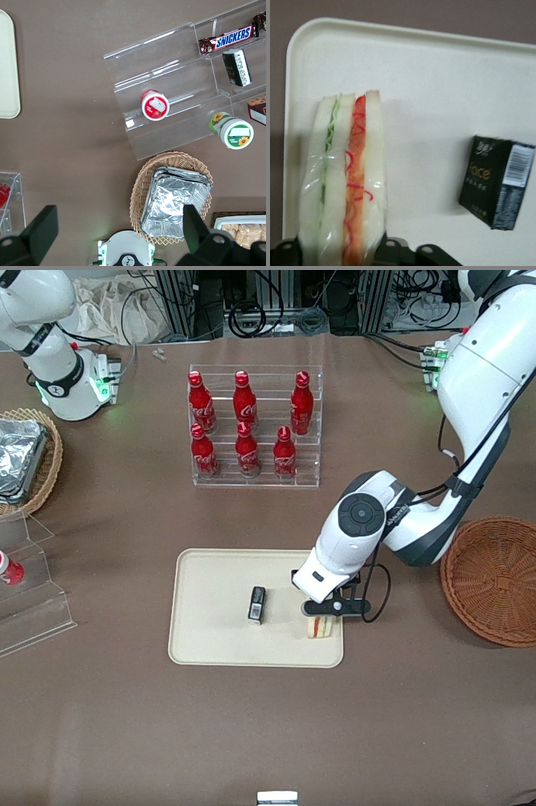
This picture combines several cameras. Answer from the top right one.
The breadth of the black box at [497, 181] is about 0.058 m.
